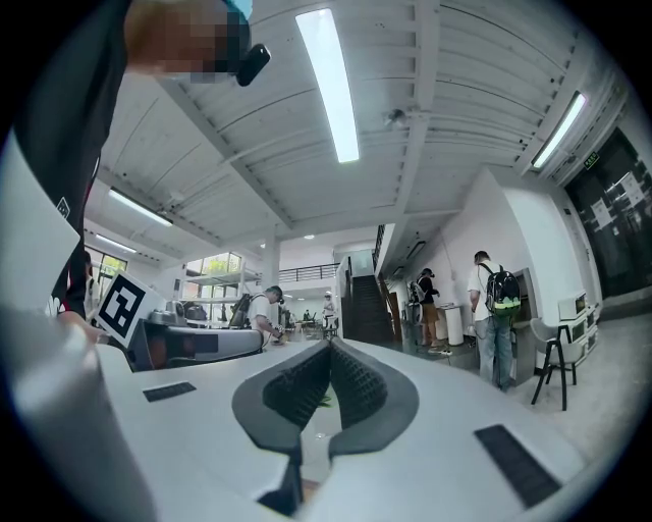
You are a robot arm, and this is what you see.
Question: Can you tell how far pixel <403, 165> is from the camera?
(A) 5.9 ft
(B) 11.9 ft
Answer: A

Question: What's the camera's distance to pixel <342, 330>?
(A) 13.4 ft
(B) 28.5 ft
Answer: A

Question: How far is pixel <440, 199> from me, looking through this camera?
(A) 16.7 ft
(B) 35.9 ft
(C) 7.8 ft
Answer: C

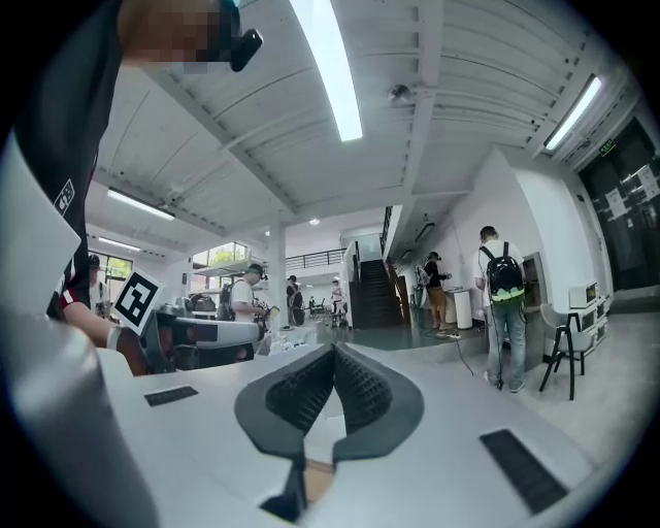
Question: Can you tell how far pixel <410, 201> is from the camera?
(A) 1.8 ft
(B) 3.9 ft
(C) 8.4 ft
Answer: C

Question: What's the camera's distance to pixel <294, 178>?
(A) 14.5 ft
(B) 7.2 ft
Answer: B

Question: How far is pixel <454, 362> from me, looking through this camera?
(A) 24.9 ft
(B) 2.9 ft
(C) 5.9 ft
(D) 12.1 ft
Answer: C

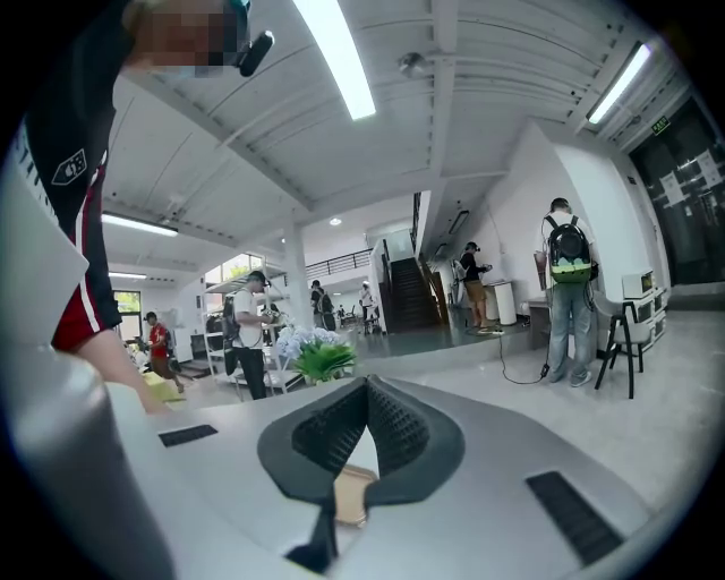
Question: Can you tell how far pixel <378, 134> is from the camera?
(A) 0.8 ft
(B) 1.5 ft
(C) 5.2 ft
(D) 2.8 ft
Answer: C

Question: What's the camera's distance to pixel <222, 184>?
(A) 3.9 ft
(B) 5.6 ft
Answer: B

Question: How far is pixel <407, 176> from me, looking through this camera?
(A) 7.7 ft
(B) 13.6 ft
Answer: A

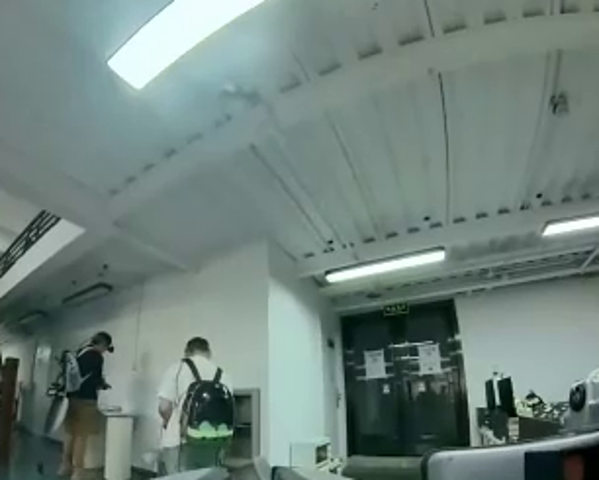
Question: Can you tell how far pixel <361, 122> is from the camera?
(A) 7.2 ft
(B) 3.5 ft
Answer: A

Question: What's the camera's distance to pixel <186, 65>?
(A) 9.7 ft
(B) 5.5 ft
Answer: B

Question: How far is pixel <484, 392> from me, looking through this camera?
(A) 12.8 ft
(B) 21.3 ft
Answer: A

